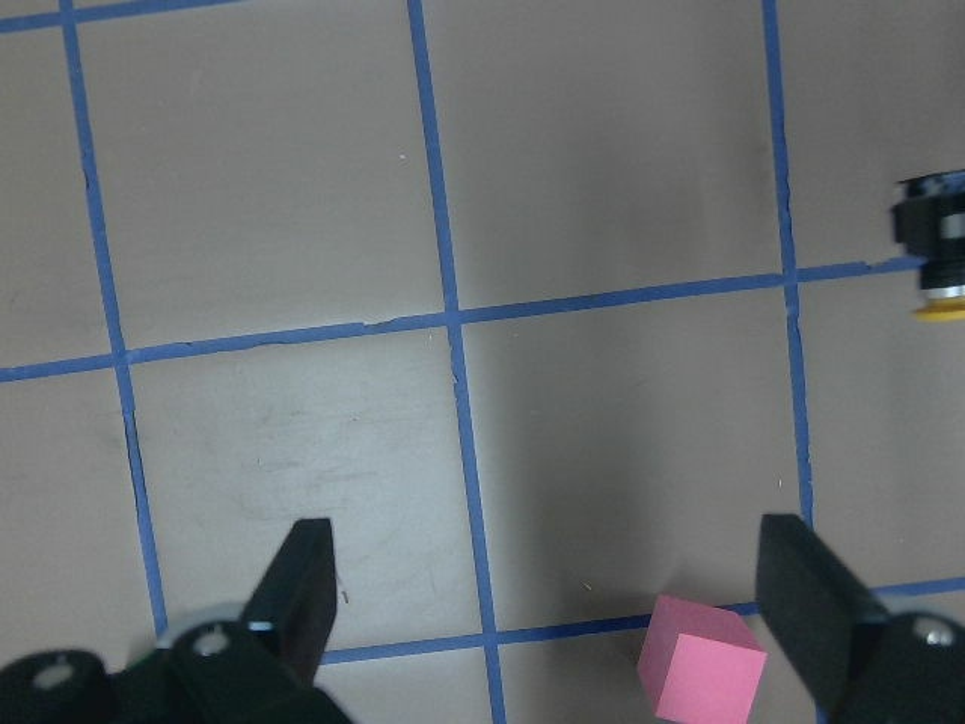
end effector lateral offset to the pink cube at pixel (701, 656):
0.116 m right.
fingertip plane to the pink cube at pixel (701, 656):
0.259 m.
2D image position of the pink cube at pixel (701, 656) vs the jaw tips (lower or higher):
Lower.
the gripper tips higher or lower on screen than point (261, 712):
Higher.
